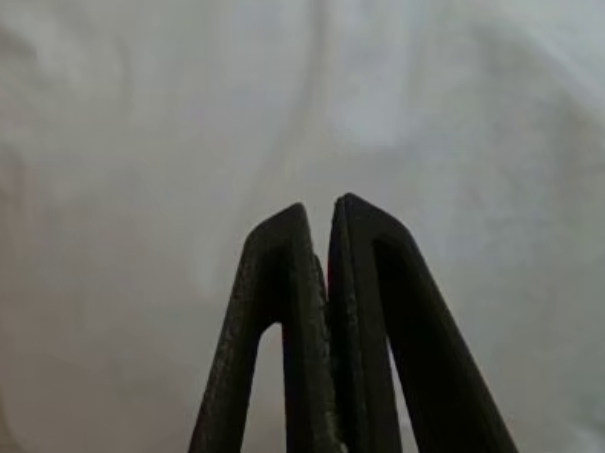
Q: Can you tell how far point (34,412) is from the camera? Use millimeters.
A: 577 millimeters
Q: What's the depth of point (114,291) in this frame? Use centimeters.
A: 47.9 centimeters
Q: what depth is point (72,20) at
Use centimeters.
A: 44.5 centimeters
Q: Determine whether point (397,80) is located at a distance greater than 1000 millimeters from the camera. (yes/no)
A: no
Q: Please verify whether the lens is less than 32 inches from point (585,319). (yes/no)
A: yes
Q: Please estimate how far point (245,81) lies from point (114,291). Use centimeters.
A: 12.3 centimeters
